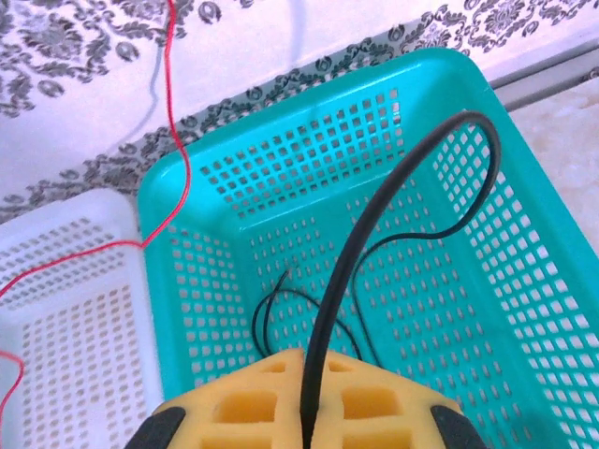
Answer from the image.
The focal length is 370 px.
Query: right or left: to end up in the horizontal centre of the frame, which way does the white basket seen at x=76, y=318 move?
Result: right
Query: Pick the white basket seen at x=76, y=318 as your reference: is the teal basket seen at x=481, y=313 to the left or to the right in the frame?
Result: right
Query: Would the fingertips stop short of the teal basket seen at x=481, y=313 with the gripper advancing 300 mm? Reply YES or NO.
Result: NO
